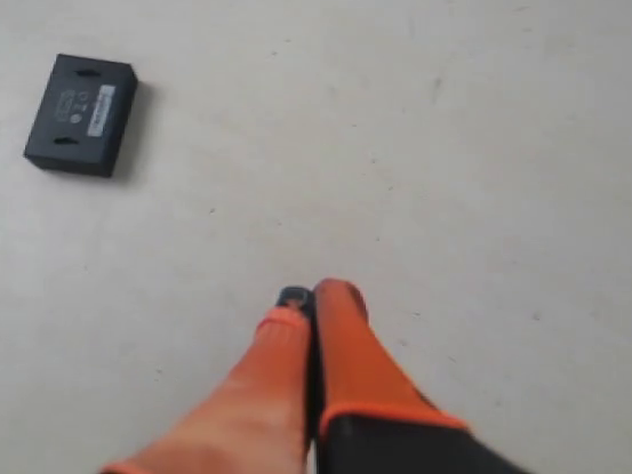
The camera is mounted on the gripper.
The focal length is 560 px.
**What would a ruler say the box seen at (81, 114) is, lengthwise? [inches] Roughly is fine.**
3 in.

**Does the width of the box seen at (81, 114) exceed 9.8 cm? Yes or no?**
No.

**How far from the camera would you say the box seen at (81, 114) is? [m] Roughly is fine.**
0.40 m.

